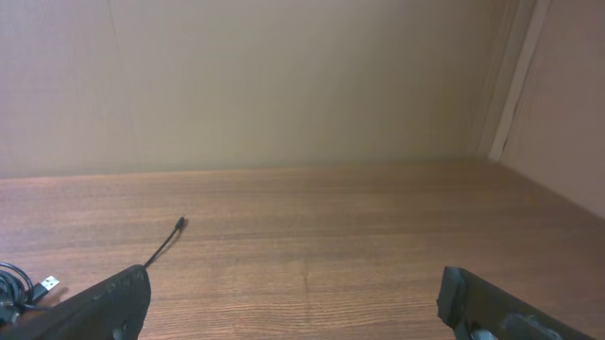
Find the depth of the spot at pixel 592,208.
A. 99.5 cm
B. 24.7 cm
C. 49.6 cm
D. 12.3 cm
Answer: C
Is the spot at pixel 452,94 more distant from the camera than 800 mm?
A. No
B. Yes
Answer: A
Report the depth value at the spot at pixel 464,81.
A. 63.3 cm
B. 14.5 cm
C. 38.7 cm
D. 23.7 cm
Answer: A
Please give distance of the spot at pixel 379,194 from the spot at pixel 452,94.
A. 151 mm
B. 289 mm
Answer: B
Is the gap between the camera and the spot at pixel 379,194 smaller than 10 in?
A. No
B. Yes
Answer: A
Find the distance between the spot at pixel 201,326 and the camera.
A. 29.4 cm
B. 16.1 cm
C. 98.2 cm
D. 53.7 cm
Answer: A
